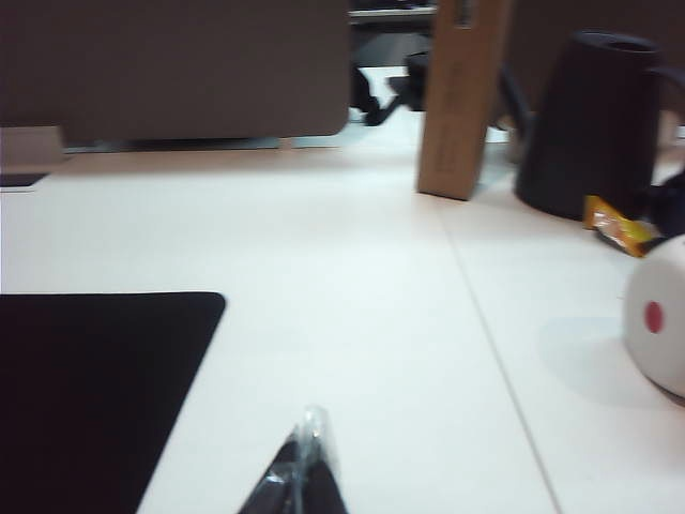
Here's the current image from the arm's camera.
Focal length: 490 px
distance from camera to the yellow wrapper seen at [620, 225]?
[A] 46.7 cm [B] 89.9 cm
[A] 46.7 cm
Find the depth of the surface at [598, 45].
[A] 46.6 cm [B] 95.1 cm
[A] 46.6 cm
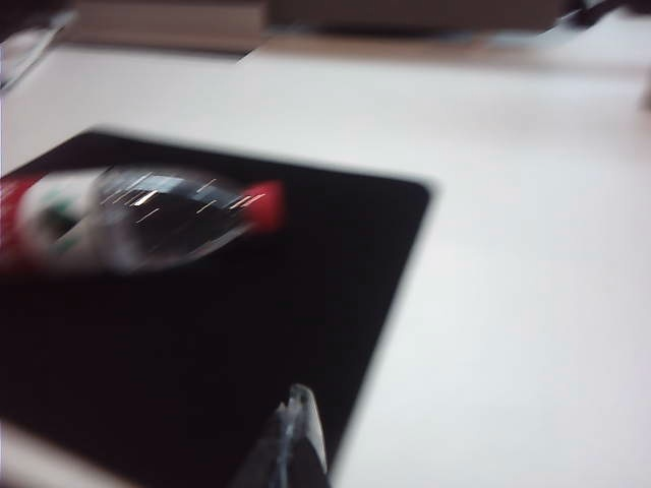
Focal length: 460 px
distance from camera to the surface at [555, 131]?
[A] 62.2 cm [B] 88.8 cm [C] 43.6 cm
[C] 43.6 cm
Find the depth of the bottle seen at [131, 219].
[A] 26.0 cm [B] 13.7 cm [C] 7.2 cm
[A] 26.0 cm
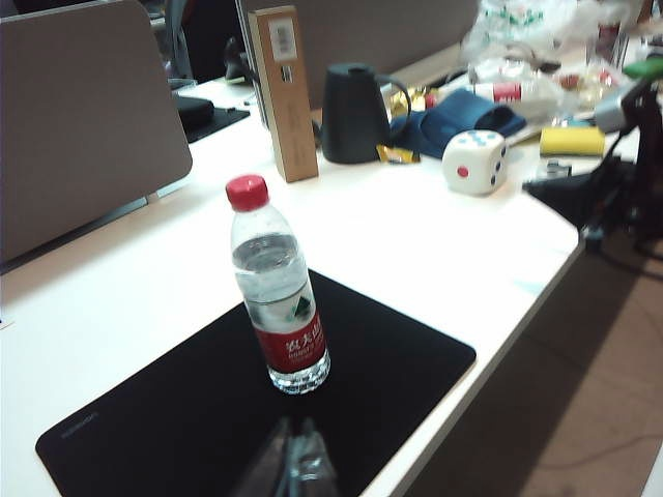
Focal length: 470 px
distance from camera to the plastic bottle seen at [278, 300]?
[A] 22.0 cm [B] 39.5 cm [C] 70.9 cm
[B] 39.5 cm
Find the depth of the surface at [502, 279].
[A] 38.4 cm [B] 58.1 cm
[B] 58.1 cm
